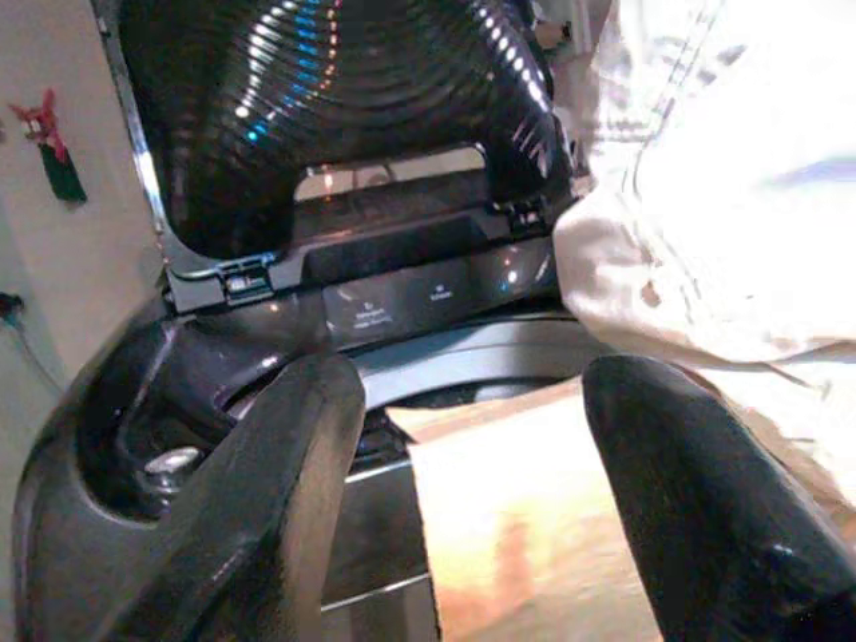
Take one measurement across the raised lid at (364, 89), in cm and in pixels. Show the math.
Actual size ≈ 38.5 cm
Opposite edges: (146, 136), (534, 53)
Apparent size = √((534 - 146)² + (136 - 53)²) = 397 px
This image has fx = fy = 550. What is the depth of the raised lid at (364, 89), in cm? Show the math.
Depth = focal length · actual size / apparent size = 550 · 38.5 / 397 = 53.3 cm
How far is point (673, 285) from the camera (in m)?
0.22
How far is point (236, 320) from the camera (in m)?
0.55
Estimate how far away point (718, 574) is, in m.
0.06
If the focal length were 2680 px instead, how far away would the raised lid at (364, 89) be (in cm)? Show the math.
Depth = focal length · actual size / apparent size = 2680 · 38.5 / 397 = 259.9 cm
